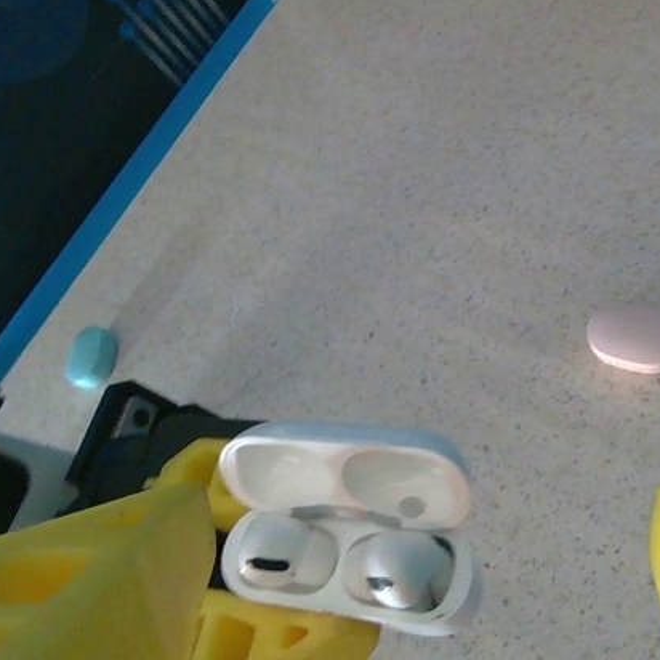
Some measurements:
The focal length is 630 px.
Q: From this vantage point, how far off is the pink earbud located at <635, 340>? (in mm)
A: Approximately 401 mm.
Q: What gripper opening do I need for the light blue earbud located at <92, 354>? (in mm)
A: Approximately 45 mm.
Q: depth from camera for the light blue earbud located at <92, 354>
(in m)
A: Approximately 0.597 m.
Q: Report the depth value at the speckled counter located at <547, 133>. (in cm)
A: Approximately 53.9 cm.
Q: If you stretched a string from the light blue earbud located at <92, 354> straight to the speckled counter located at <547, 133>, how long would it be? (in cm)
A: Approximately 47.0 cm.
